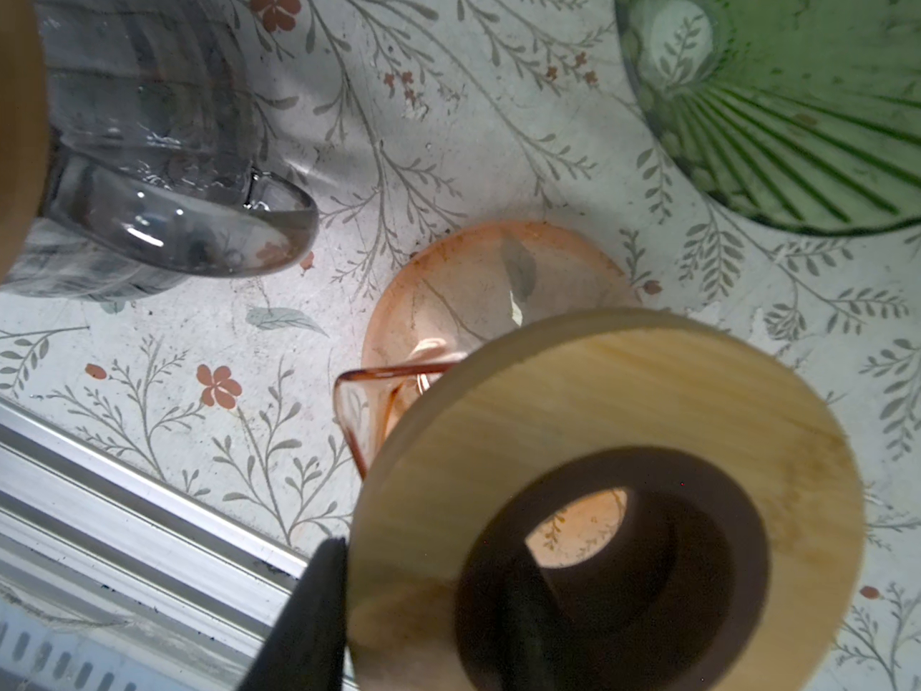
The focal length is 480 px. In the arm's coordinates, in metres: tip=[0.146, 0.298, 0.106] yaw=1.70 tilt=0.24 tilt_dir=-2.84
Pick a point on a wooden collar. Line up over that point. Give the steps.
Wooden collar: at (603, 393)
Going straight down, the gripper lands at: (420, 566)
Error right in the picture ≈ 0.029 m
Error up in the picture ≈ 0.039 m
Picture right, in the arm's axes = (cos(yaw), sin(yaw)) = (cos(1.70), sin(1.70)) = (-0.129, 0.992)
Picture up, in the arm's axes = (-sin(yaw), cos(yaw)) = (-0.992, -0.129)
Move = error right × picture right + error up × picture up = 0.029 × (-0.129, 0.992) + 0.039 × (-0.992, -0.129) = (-0.042, 0.024) m
Target = tip + move = (0.146, 0.298) + (-0.042, 0.024) = (0.104, 0.322) m
Distance to move = √((-0.042)² + 0.024²) = 0.048 m
Lined up before the move (within 0.02 m)? 0.048 ≥ 0.02, so no
